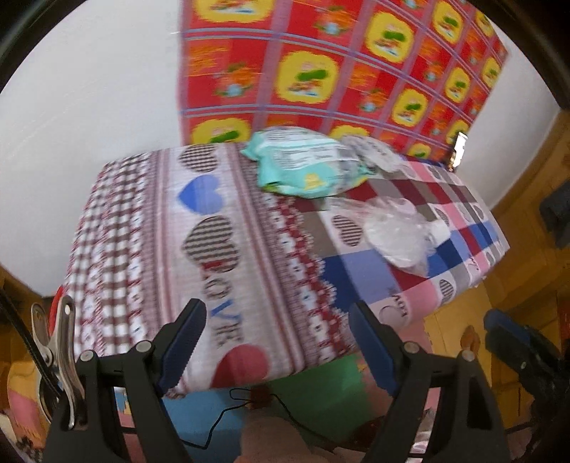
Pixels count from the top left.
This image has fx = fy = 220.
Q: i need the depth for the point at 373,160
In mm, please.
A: 395
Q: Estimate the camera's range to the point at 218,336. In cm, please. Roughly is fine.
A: 21
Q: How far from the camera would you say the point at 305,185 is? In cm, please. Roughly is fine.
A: 34
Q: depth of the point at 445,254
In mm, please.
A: 338
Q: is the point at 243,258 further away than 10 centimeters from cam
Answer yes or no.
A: yes
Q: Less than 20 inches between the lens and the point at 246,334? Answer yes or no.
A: yes
